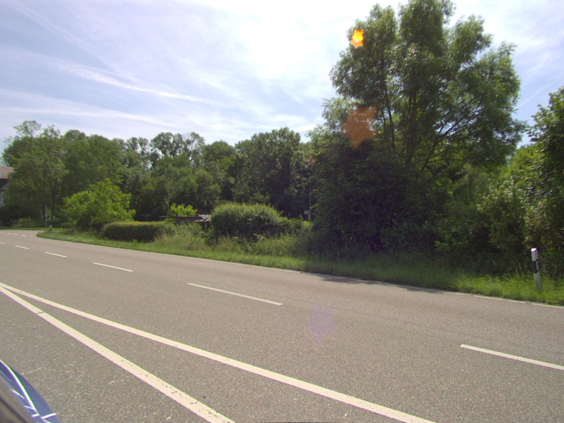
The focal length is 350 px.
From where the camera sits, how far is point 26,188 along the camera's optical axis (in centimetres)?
6190

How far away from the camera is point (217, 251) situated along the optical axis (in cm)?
1588

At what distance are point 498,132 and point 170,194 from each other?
67.8 meters

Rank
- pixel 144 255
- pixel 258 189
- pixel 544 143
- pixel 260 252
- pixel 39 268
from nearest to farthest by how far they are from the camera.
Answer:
pixel 544 143
pixel 39 268
pixel 260 252
pixel 144 255
pixel 258 189

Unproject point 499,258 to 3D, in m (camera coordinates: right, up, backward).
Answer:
(5.86, -1.22, -9.19)

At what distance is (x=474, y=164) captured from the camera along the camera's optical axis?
41.1 feet

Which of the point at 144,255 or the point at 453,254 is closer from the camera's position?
the point at 453,254

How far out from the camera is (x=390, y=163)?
12407 millimetres

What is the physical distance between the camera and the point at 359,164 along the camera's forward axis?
11.9 meters

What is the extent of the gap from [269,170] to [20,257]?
52562 millimetres

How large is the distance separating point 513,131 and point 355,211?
6940mm

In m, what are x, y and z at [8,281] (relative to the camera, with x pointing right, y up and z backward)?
(-6.69, -1.66, -8.98)

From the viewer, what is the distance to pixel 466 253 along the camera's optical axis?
10294mm

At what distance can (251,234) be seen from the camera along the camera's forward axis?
1730cm

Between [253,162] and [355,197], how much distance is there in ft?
211

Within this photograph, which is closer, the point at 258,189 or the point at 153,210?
the point at 258,189

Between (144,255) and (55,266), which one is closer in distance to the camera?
(55,266)

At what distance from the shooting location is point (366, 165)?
1179 cm

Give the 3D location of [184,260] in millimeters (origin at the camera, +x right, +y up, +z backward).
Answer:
(-3810, -1865, -14059)

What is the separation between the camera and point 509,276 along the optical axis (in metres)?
8.19

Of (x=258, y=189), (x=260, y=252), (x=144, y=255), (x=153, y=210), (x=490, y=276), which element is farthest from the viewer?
(x=153, y=210)

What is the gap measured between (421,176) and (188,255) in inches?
414

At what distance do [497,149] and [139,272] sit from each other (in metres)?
12.6
